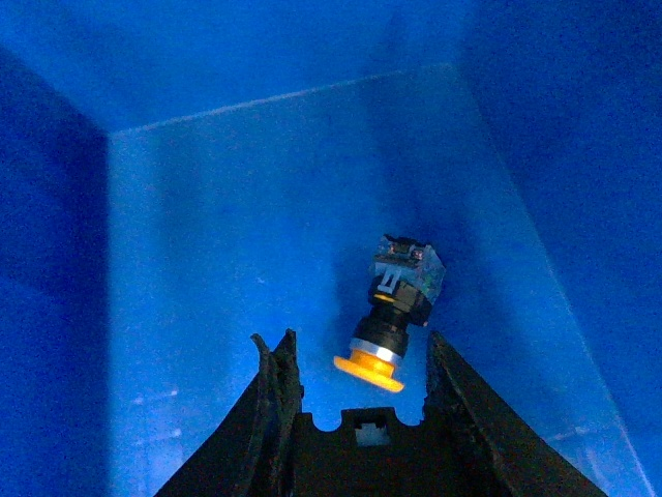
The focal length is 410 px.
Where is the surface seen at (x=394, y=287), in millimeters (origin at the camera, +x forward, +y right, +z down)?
(224, 34, 18)

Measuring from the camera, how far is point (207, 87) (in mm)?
302

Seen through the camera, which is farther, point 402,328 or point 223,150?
point 223,150

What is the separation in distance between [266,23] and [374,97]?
97mm

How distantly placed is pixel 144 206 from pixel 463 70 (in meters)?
0.262

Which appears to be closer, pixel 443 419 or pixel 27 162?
pixel 443 419

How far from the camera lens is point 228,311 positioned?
0.264 m

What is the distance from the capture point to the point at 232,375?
0.247m

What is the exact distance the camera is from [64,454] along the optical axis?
231 mm

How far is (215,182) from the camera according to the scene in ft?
0.992

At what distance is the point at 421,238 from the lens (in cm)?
27.2

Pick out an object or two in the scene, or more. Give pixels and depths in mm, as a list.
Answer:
- yellow-capped push button [391, 321]: 216 mm

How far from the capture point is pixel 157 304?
27.1 cm

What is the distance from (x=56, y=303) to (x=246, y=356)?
0.404 ft

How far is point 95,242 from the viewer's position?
0.289m

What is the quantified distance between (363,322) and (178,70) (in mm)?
214

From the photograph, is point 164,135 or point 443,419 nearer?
point 443,419

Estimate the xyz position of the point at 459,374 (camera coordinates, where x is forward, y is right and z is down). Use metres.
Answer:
(0.082, 0.026, 0.024)
